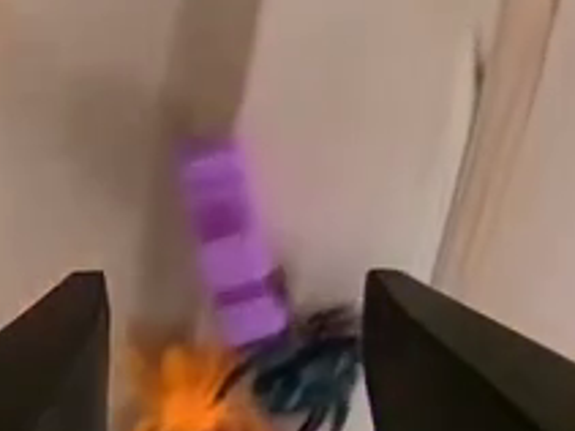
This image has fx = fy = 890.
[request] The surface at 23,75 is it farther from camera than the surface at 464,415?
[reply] yes
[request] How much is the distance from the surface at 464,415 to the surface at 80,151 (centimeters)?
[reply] 8.1cm
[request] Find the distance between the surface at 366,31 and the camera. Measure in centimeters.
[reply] 13.2cm
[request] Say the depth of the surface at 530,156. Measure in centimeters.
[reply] 13.9cm
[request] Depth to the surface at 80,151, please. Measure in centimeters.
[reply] 14.0cm
